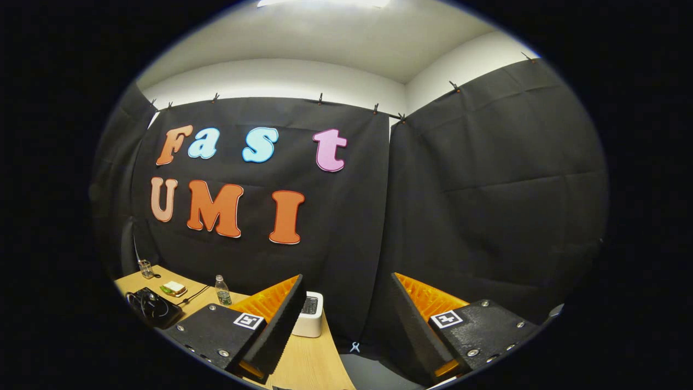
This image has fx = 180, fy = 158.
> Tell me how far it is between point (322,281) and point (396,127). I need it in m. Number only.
1.103
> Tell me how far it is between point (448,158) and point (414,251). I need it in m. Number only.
0.459
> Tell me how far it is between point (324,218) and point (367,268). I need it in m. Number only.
0.348
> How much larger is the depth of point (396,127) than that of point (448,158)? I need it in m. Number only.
0.400
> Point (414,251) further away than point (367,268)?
no
